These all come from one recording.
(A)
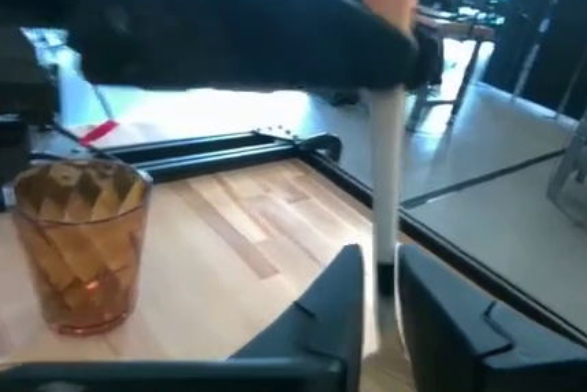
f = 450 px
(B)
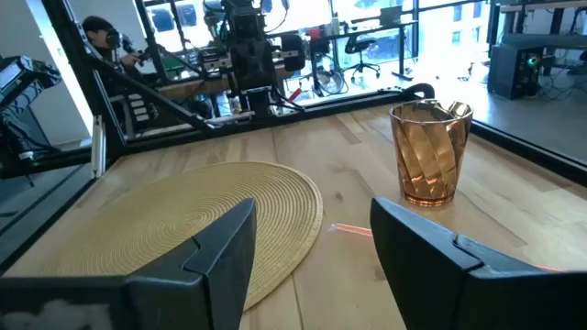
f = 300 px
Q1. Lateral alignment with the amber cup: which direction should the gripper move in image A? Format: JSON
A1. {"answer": "left"}

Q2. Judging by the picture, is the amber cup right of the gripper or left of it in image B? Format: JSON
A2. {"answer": "right"}

